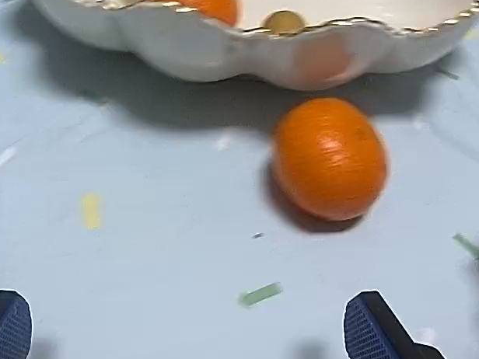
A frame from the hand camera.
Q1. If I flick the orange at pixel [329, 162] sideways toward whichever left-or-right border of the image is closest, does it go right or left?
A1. Right.

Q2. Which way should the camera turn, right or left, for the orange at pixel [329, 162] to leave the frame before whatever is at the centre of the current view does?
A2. Left.

